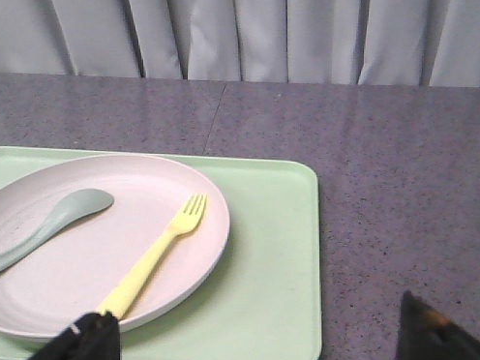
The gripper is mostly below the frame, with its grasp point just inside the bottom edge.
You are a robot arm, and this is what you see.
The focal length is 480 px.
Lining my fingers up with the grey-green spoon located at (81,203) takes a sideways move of 15.7 cm left.
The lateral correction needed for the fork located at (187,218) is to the left.
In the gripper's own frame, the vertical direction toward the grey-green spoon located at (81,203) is down.
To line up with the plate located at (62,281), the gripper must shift left.
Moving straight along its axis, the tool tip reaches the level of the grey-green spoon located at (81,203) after 31.7 cm.
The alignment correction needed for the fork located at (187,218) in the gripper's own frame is 5.9 cm left and 8.8 cm down.
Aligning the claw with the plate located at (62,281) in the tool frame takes 15.2 cm left and 11.6 cm down.
